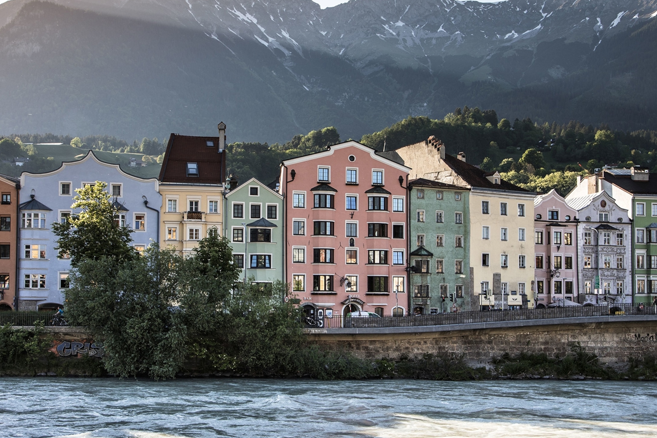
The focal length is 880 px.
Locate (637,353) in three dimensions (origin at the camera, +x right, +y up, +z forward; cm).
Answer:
(2349, -1018, 6706)

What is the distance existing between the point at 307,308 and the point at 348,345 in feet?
38.3

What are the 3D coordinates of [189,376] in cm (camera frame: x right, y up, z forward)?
(-906, -1028, 5807)

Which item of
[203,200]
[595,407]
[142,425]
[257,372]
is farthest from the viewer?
[203,200]

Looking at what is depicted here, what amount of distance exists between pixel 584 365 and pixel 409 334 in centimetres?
1346

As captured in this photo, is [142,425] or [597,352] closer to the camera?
[142,425]

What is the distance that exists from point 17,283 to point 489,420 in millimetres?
44161

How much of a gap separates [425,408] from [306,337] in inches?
575

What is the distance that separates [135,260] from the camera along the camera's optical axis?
58155 millimetres

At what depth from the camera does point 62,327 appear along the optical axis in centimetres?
5835

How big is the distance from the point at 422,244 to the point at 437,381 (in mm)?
20796

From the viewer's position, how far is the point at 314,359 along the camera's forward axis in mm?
59373

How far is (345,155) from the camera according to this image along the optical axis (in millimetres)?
78535

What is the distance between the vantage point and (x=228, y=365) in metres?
58.0

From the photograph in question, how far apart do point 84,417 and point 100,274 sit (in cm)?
1665

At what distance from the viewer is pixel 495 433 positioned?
40.9 m

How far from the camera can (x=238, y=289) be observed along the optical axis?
6127cm

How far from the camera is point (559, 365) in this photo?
64.5 metres

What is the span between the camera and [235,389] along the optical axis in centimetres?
5242

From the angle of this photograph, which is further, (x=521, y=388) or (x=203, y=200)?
(x=203, y=200)

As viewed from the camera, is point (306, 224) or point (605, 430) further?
point (306, 224)

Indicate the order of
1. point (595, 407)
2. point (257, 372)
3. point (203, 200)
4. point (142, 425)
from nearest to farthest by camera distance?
point (142, 425)
point (595, 407)
point (257, 372)
point (203, 200)

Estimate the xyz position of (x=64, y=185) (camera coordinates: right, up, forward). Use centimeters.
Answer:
(-2218, 286, 7442)
